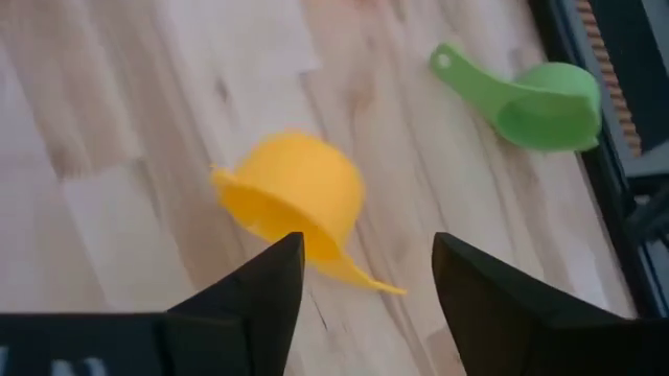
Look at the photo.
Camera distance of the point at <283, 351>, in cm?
8.3

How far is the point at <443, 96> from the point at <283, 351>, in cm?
25.0

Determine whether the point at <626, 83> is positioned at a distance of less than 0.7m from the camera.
Nope

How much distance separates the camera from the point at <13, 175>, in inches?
7.0

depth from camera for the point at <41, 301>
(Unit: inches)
7.0

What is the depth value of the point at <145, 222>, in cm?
19.8

